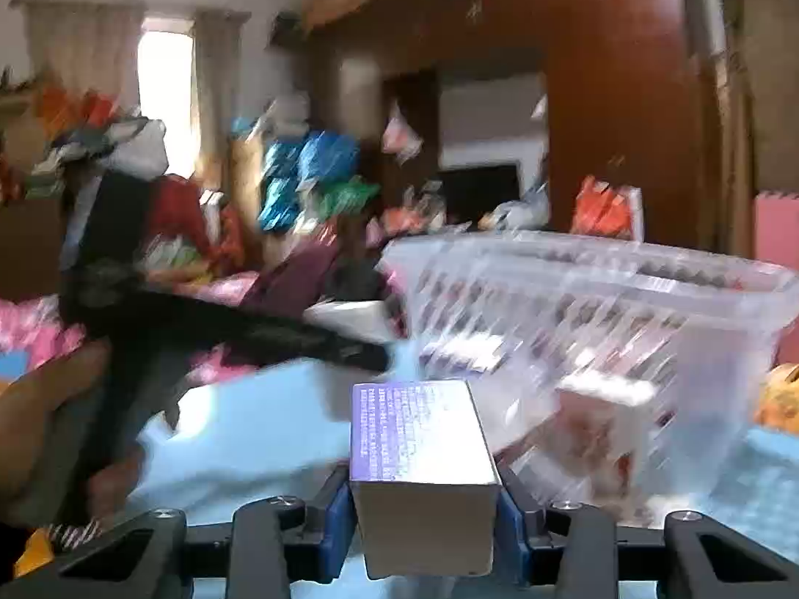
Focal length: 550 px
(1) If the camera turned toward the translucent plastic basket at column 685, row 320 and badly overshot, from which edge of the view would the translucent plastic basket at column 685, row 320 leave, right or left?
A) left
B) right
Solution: A)
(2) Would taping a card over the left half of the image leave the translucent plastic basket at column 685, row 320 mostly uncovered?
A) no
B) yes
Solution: B)
